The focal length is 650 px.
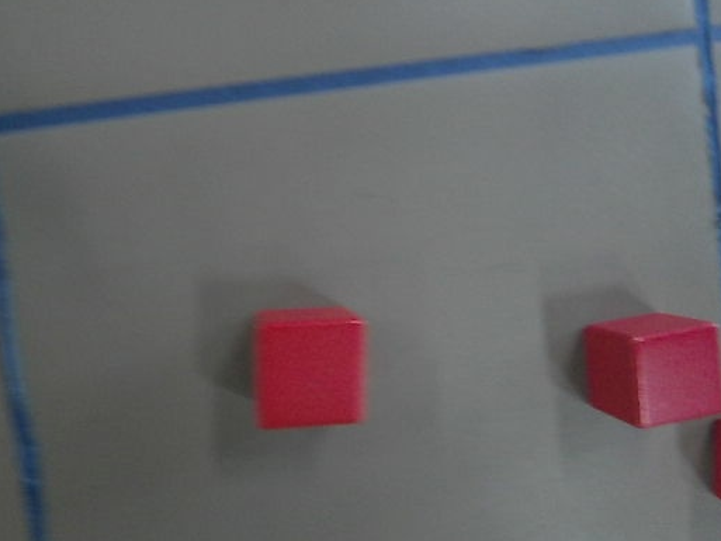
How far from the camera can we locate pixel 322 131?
34.6 cm

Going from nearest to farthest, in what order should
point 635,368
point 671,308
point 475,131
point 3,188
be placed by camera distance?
point 3,188
point 635,368
point 475,131
point 671,308

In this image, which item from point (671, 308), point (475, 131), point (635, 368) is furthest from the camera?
point (671, 308)

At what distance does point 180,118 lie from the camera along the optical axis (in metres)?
0.331

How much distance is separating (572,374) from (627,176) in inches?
4.70

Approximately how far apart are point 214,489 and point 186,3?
9.97 inches

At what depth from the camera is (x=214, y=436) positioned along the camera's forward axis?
13.55 inches

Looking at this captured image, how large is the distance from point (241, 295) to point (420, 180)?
11.6cm

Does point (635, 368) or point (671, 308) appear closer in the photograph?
point (635, 368)

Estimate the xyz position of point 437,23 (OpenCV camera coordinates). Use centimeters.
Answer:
(4.2, -13.4, 35.6)

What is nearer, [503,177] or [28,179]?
[28,179]

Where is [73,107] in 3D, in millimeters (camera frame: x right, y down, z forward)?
(-143, -81, 320)

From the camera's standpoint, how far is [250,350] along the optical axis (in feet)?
1.134

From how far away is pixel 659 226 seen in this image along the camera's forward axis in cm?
39.1

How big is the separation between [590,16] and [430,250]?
16.2cm

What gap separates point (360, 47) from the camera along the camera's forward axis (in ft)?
1.142

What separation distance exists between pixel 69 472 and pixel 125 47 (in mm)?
218

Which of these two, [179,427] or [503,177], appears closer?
[179,427]

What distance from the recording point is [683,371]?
1.122ft

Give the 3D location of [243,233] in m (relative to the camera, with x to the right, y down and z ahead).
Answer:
(-0.061, -0.019, 0.341)

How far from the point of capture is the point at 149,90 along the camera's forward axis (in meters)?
0.327

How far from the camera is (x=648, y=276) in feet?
1.285

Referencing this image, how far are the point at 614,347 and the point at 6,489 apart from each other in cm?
32.3
